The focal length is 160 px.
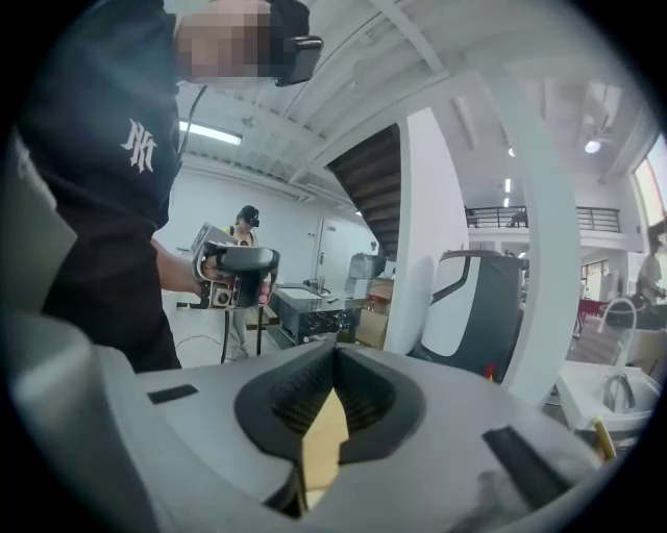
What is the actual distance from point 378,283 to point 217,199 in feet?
11.04

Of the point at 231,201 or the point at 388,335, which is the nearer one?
the point at 388,335

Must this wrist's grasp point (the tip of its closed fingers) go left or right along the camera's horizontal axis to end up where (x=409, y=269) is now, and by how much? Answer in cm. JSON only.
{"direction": "right", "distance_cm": 55.9}

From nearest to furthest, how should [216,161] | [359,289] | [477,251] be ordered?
[477,251] < [359,289] < [216,161]

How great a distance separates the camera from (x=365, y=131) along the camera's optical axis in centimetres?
141.5

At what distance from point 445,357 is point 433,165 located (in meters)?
1.91

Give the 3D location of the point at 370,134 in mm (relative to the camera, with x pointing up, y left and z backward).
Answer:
(1486, -414, -1455)

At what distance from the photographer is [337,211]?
13.563ft

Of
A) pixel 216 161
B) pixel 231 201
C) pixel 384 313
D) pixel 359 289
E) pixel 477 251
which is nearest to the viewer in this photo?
pixel 477 251

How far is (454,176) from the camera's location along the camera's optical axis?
2.29 meters

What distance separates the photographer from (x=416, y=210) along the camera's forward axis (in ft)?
3.70

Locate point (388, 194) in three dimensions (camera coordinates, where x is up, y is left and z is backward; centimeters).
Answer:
(112.2, -84.5, -225.8)

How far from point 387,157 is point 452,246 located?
1556 mm

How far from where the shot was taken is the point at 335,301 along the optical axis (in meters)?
1.24

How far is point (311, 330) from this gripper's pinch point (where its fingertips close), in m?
0.83

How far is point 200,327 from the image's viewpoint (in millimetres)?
1828

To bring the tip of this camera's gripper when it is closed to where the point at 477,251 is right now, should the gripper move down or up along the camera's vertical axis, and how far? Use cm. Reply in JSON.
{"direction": "up", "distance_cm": 15.7}

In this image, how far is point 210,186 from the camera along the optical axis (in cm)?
250.2

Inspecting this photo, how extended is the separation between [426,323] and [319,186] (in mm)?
2947

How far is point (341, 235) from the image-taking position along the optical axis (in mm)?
4264

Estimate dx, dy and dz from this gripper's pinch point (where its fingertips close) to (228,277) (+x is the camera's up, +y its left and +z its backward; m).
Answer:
(0.034, 0.169, -0.129)

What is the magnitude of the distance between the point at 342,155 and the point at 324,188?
1.05 meters

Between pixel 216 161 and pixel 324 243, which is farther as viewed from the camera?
pixel 324 243

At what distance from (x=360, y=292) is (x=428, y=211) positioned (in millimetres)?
1182

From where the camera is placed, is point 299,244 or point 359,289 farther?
point 299,244

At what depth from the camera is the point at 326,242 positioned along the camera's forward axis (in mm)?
4027

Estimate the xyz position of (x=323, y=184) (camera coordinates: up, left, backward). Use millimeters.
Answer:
(1666, 209, -3009)
